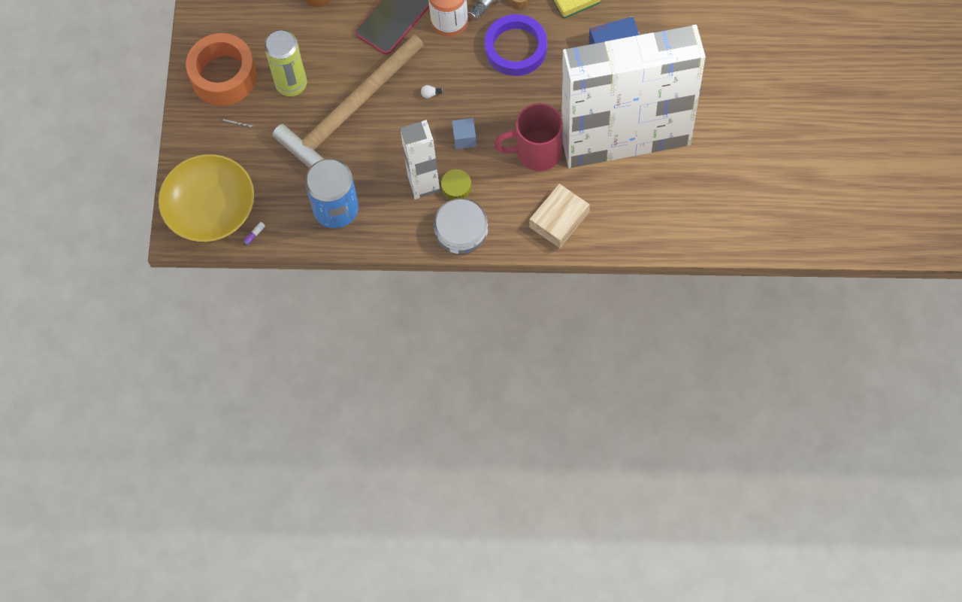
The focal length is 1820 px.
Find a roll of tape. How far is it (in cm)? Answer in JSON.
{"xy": [512, 24], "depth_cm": 302.5}
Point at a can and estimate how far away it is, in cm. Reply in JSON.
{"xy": [331, 193], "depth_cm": 281.5}
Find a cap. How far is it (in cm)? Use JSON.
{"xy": [456, 184], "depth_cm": 291.6}
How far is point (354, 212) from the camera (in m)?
2.898
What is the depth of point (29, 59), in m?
3.876
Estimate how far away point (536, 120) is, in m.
2.925
